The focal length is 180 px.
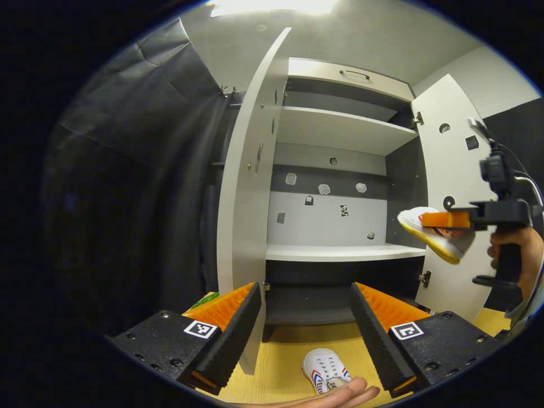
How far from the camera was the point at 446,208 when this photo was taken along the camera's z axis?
28.3 centimetres

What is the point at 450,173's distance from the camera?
27.0 centimetres

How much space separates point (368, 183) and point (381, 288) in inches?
18.35

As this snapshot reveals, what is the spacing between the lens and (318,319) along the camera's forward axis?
37.4 cm

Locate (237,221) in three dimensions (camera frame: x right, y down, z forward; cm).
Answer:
(-3.1, 1.7, 15.5)

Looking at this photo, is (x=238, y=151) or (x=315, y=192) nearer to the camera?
(x=238, y=151)

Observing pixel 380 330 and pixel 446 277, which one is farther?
pixel 446 277

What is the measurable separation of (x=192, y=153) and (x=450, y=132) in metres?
1.042

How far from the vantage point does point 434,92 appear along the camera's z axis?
0.257 m

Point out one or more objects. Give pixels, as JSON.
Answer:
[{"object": "floor", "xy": [288, 348]}]

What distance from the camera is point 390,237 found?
557 millimetres

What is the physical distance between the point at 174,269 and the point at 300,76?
988 mm

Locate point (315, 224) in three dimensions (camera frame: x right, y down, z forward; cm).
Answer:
(15.4, 8.5, 62.9)

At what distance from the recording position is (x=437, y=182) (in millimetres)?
320

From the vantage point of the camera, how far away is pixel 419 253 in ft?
1.098

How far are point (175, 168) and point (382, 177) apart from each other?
90.0 centimetres

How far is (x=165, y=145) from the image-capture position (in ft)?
2.073

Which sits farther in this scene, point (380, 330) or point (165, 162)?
point (165, 162)
